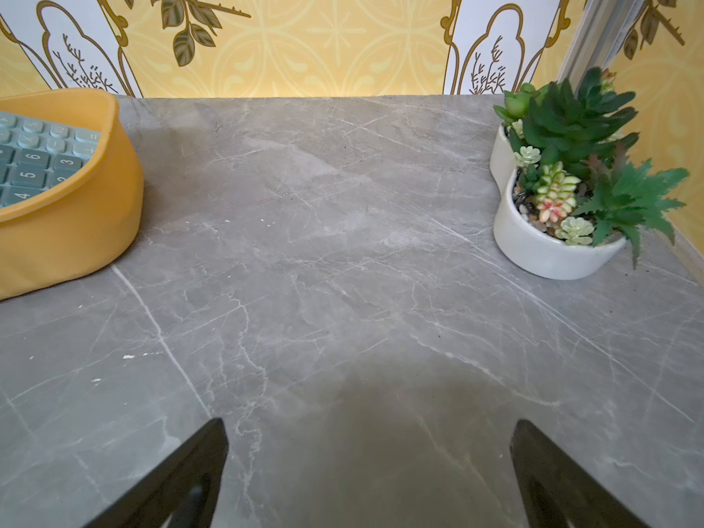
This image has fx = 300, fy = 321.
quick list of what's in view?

A yellow container, a blue-grey calculator, a white pot of succulents, a grey marbled surface, patterned yellow wallpaper and two dark gripper fingers.

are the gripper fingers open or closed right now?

Open, nothing between them

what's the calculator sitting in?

The yellow container

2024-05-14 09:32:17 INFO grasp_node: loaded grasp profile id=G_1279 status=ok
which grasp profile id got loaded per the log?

G_1279

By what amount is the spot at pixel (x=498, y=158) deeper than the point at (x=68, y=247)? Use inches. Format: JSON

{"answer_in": 3.1}

